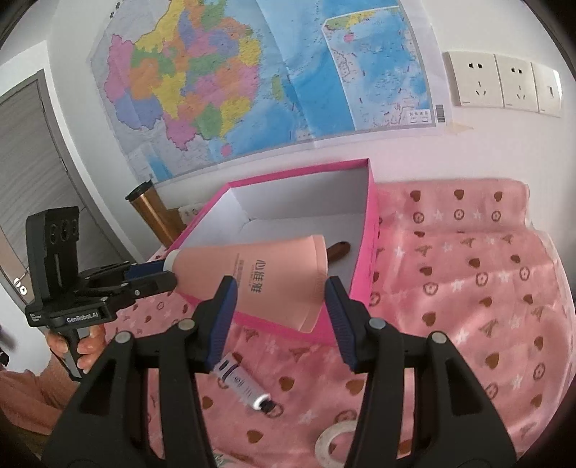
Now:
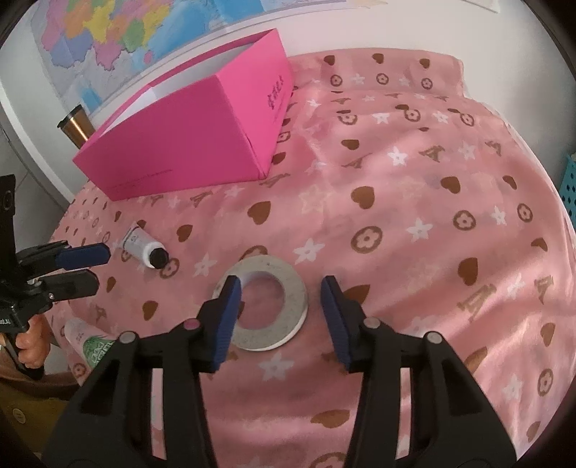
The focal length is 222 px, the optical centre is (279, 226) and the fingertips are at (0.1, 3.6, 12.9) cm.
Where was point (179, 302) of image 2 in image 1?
[284, 438]
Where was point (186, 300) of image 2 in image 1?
[290, 437]
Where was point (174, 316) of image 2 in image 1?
[279, 446]
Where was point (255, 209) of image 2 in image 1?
[351, 384]
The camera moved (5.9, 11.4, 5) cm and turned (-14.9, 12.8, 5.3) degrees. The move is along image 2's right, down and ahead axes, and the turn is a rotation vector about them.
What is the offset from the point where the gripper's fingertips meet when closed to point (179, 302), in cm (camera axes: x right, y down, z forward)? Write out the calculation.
Same point in image 1: (284, 438)
Lens distortion: too large to triangulate
Depth ≈ 14.7 cm
Right of the camera ≈ -7.5 cm
Down from the camera ≈ 5.7 cm
Offset = (right, down, depth) - fingertips = (-7.5, 5.7, 14.7) - (0.1, 3.6, 12.9) = (-7.6, 2.1, 1.8) cm
Between the fingers? no
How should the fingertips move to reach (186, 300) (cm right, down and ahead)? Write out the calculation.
Same point in image 1: (290, 437)
Lens distortion: too large to triangulate
Depth ≈ 14.7 cm
Right of the camera ≈ -6.9 cm
Down from the camera ≈ 5.5 cm
Offset = (right, down, depth) - fingertips = (-6.9, 5.5, 14.7) - (0.1, 3.6, 12.9) = (-7.0, 1.9, 1.8) cm
Between the fingers? no
